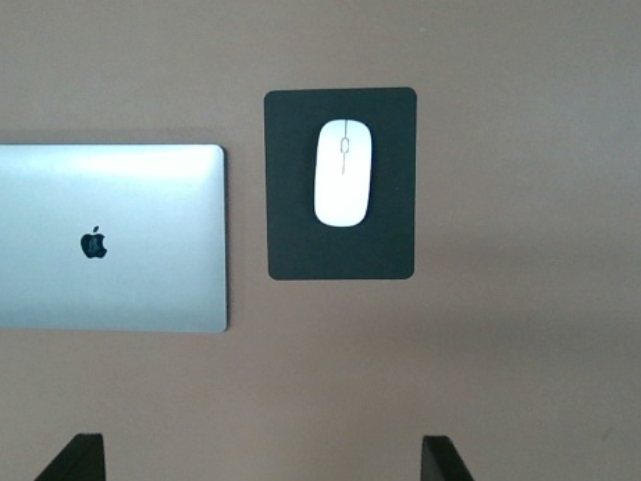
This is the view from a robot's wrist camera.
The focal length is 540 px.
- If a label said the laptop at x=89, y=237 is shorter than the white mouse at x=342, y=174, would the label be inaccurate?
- yes
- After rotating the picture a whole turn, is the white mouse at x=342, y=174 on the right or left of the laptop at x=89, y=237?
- right
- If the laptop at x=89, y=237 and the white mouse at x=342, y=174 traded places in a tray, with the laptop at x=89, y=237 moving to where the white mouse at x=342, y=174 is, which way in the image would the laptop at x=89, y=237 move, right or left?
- right
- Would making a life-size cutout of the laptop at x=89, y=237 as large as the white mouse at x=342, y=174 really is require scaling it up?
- no
